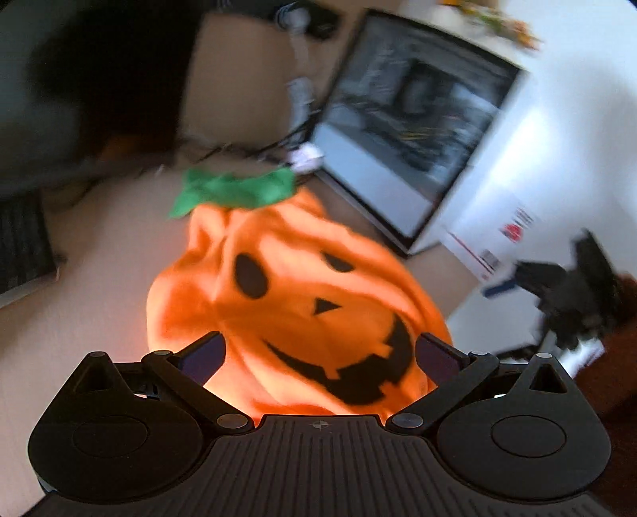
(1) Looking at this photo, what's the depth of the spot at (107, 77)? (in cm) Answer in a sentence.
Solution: The spot at (107, 77) sits about 21.7cm away.
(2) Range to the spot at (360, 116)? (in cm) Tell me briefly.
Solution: Somewhere near 54.4cm.
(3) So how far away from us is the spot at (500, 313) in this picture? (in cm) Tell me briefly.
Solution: Close to 57.7cm.
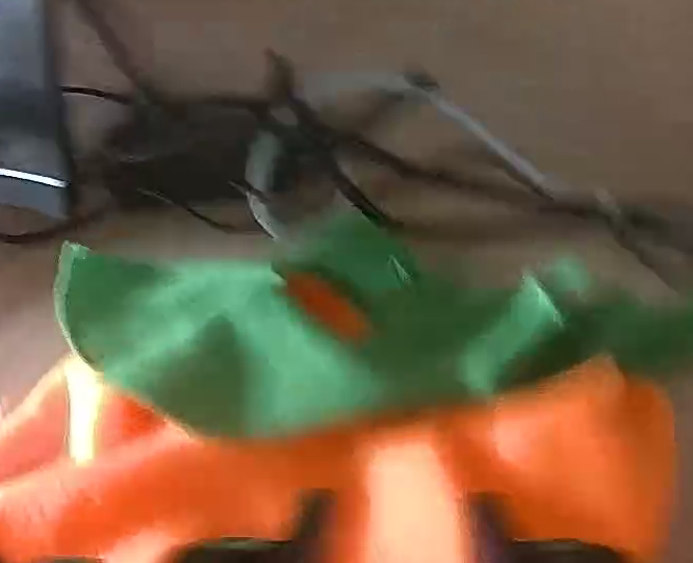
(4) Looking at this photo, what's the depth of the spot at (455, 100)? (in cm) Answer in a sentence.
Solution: The spot at (455, 100) sits about 40.4cm away.
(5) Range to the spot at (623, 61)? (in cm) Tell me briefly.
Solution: Somewhere near 35.5cm.
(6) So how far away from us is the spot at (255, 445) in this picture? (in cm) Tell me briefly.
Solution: Close to 23.2cm.
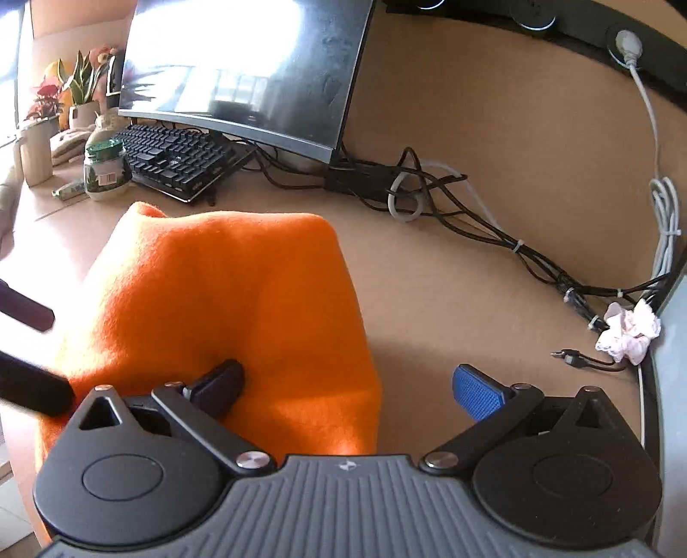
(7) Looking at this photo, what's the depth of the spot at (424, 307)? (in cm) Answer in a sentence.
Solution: The spot at (424, 307) sits about 28.1cm away.
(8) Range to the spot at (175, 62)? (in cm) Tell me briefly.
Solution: Somewhere near 39.0cm.
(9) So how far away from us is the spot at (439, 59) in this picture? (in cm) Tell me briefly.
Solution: Close to 34.3cm.
